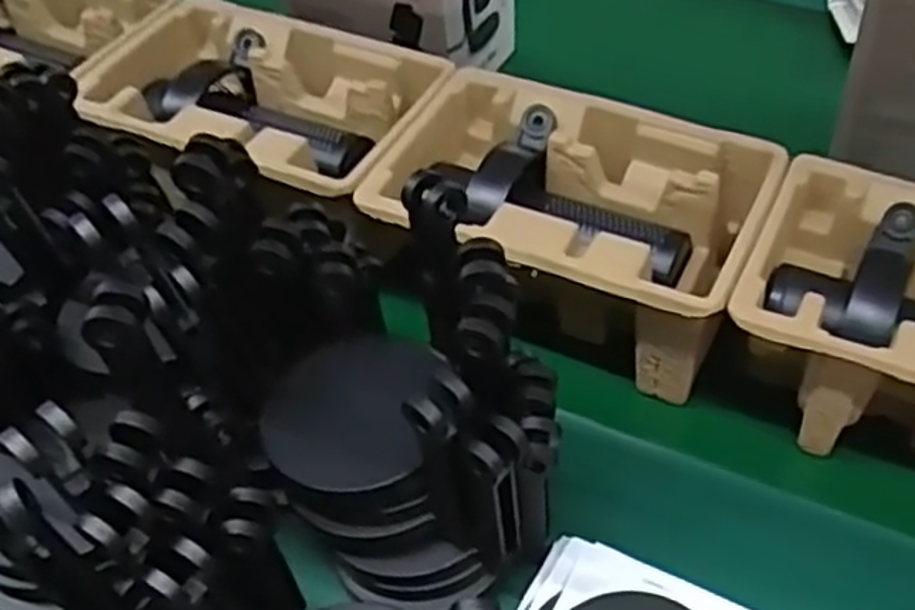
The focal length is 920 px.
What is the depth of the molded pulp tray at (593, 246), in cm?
58.6
